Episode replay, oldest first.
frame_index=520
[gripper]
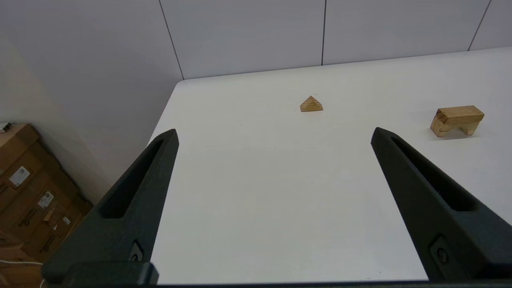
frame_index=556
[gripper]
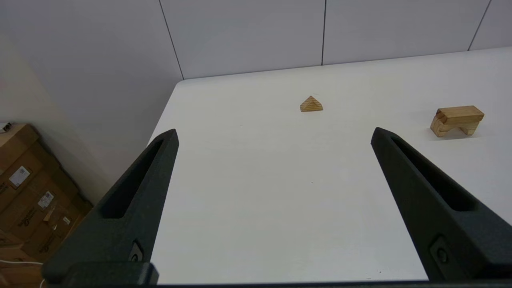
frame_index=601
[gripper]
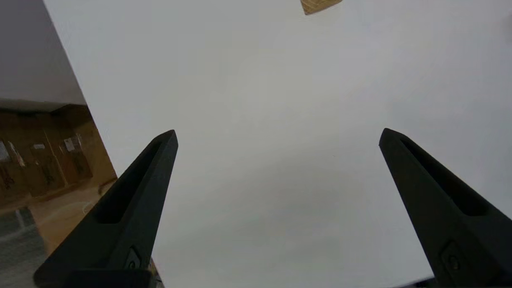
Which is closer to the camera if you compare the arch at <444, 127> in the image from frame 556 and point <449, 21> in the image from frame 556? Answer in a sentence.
The closer one is the arch at <444, 127> in the image from frame 556.
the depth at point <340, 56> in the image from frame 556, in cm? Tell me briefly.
Approximately 70.5 cm.
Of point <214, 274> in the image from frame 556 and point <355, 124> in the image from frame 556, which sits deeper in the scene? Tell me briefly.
Point <355, 124> in the image from frame 556.
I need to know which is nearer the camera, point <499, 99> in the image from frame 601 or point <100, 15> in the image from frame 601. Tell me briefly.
point <499, 99> in the image from frame 601
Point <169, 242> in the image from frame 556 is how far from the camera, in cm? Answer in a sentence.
Its depth is about 35.2 cm.
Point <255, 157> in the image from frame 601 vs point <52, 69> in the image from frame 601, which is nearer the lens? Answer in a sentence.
Point <255, 157> in the image from frame 601 is closer.
